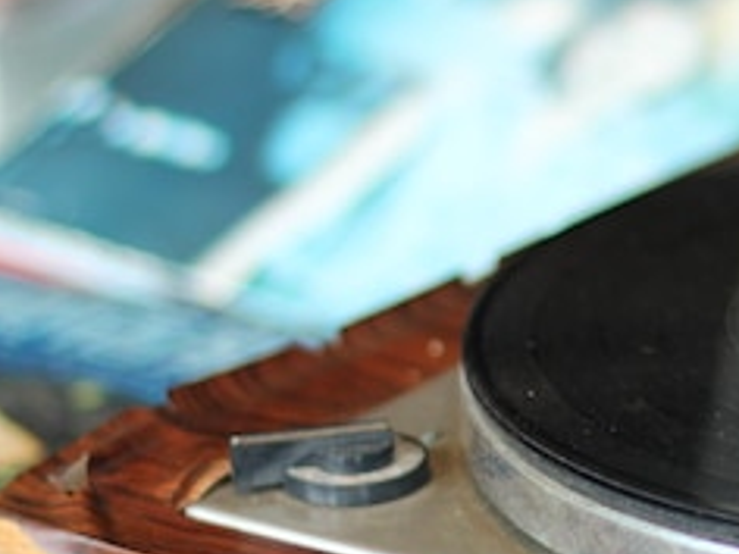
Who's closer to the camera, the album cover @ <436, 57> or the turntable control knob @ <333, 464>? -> It's the turntable control knob.
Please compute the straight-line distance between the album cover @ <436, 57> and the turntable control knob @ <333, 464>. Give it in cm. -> It's about 49.9 centimeters.
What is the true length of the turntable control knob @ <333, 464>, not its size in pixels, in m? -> It's 0.047 meters long.
